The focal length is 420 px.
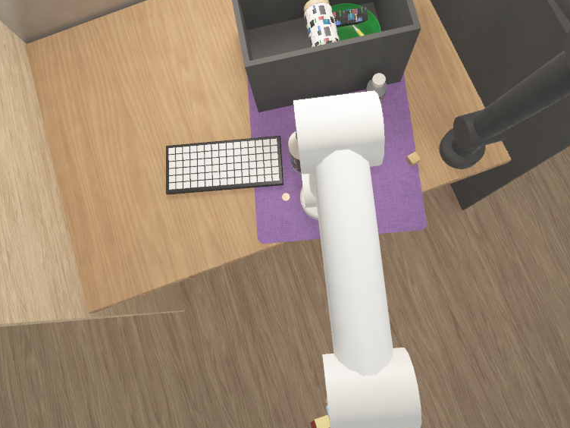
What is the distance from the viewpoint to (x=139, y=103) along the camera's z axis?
1.134m

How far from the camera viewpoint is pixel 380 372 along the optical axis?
0.430 m

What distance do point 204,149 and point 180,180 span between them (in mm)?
101

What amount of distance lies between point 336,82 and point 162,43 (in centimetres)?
51.4

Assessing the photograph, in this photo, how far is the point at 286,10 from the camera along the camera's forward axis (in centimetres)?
110.5

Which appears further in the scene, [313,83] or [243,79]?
[243,79]

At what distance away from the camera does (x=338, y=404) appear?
420 millimetres

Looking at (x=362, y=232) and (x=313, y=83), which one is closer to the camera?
(x=362, y=232)

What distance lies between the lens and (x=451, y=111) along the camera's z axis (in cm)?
106.6

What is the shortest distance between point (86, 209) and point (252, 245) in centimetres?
45.0

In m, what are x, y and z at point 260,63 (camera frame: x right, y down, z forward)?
(-0.053, -0.321, 0.886)

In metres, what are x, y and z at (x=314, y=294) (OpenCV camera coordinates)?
(0.128, 0.341, 1.786)

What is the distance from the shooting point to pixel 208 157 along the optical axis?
106.8 centimetres

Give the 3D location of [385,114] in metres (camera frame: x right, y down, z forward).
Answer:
(0.259, -0.255, 1.075)

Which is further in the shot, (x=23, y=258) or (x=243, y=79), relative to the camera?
(x=243, y=79)

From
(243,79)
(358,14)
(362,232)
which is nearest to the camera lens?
(362,232)

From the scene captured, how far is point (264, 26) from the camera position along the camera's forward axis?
1149mm

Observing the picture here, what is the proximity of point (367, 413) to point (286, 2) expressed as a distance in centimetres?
99.9

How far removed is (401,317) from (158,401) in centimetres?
107.1

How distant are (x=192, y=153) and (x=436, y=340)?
1.264m

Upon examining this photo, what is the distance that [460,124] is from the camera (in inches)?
35.67

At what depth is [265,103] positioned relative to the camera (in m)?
1.061

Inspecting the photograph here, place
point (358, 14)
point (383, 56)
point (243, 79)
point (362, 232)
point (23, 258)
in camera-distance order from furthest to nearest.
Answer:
point (243, 79) → point (358, 14) → point (383, 56) → point (23, 258) → point (362, 232)
